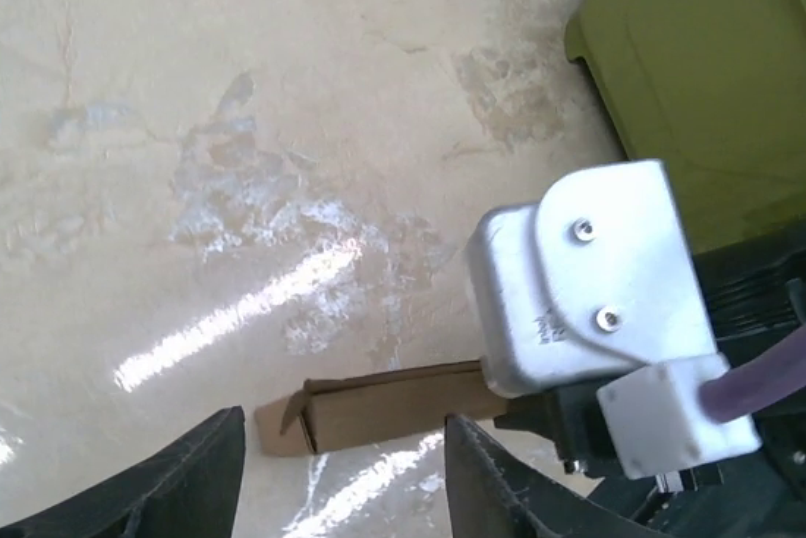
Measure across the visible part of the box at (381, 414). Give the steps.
True size ~ 2.8 cm
Edges: (374, 374), (386, 440)
Apparent size = sqrt((386 - 374)**2 + (440 - 374)**2) = 67 px
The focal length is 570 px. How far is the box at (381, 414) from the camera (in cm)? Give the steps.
Distance from the camera = focal length * true size / apparent size = 570 * 2.8 / 67 = 23.8 cm
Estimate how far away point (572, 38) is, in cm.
43.5
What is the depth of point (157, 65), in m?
0.322
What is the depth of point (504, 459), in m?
0.106
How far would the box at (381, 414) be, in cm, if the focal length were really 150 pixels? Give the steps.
Distance from the camera = focal length * true size / apparent size = 150 * 2.8 / 67 = 6.3 cm
